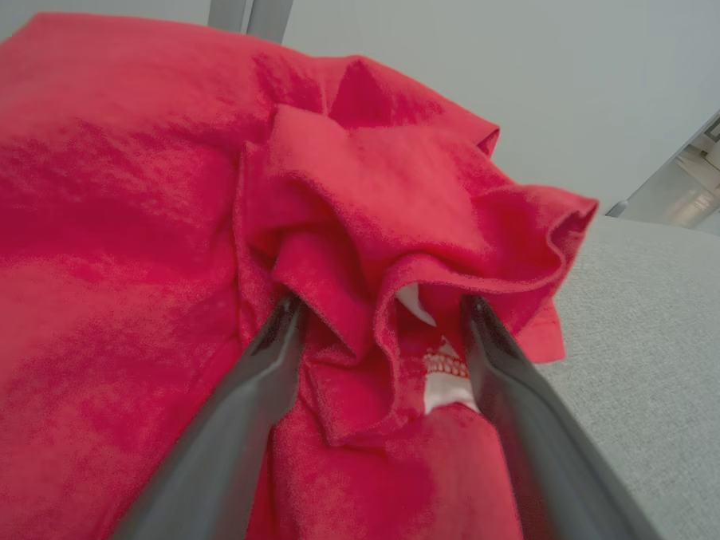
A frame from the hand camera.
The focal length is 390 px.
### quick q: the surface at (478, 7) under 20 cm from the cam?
No.

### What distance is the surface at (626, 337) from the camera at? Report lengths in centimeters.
Its depth is about 25.7 cm.

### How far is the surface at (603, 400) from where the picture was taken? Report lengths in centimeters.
About 20.5 cm from the camera.

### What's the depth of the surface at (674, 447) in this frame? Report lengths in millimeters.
About 199 mm from the camera.

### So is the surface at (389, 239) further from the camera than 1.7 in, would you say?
Yes.

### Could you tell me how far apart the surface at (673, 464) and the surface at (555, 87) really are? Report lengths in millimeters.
They're about 602 mm apart.

